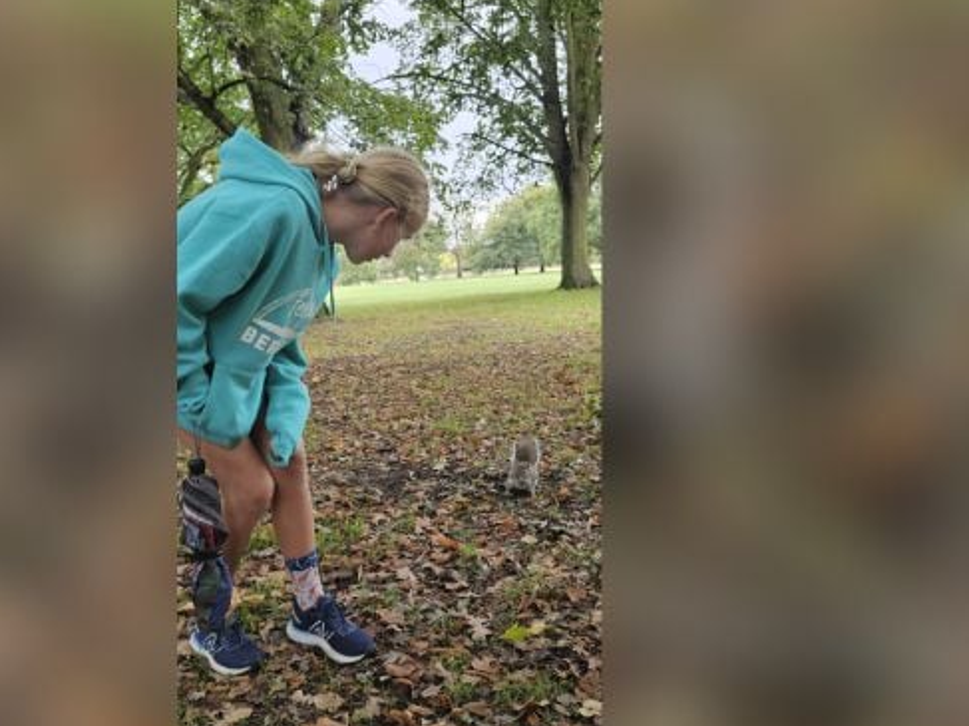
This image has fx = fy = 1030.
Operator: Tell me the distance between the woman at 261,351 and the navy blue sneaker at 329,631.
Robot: I'd say 0.93 meters.
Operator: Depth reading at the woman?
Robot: Looks like 2.41 meters.
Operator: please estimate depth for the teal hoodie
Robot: The camera is 2.33 meters from the teal hoodie.
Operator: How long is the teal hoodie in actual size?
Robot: Estimated 0.69 meters.
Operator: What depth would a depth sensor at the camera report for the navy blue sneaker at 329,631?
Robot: Estimated at 2.94 meters.
